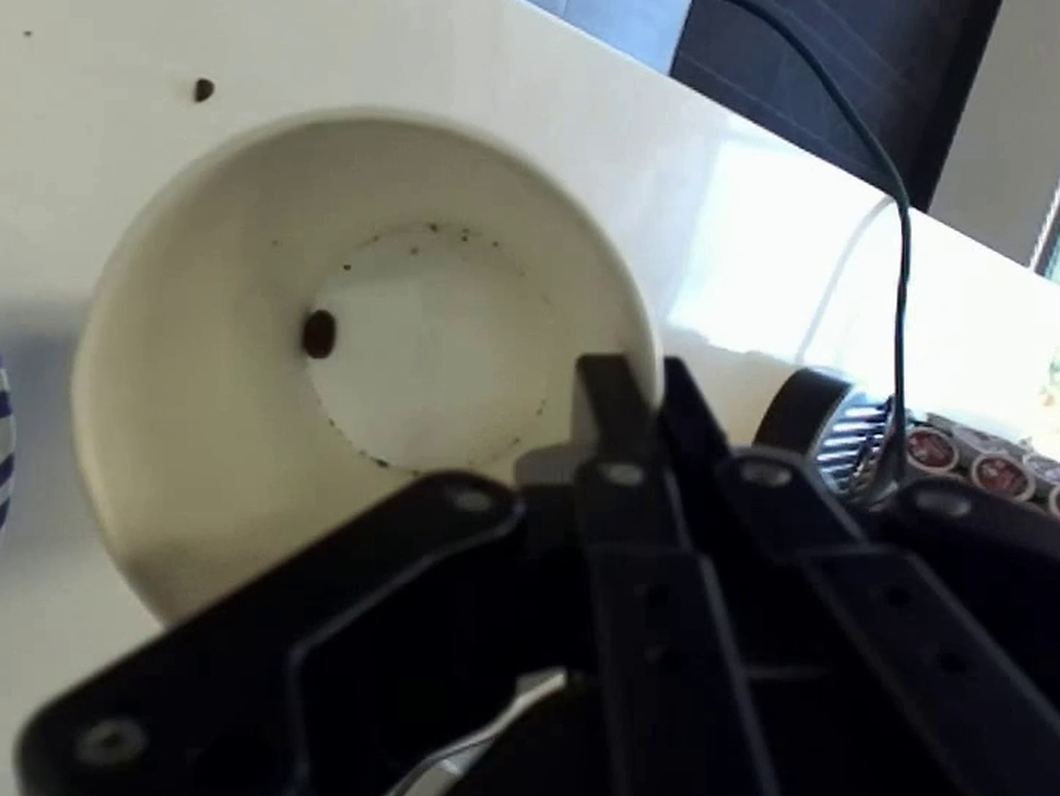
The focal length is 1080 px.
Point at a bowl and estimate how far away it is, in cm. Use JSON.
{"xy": [366, 218], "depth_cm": 20.4}
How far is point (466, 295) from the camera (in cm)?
21.2
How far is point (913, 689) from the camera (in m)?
0.09
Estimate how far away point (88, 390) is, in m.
0.17
